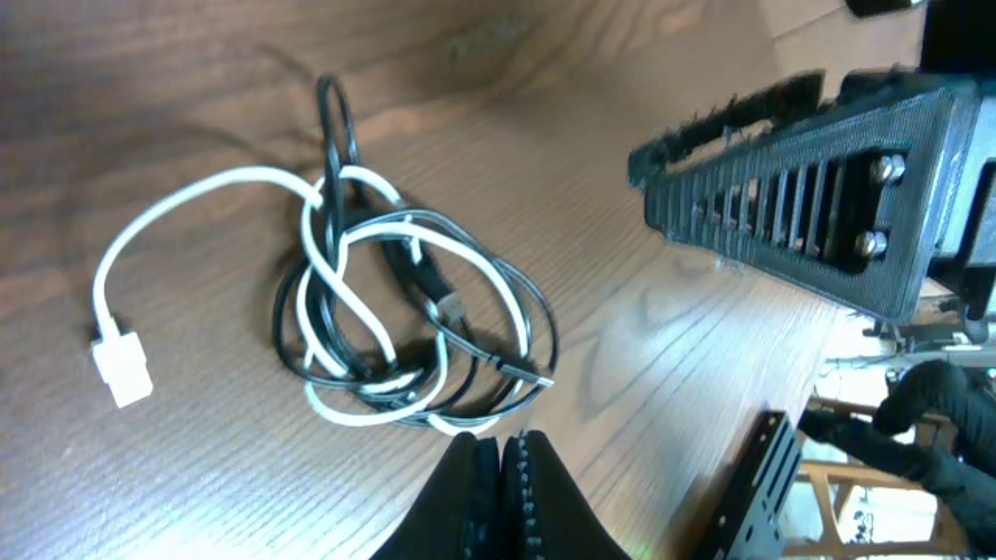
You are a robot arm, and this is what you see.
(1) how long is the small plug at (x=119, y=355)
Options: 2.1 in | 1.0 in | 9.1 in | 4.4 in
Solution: 1.0 in
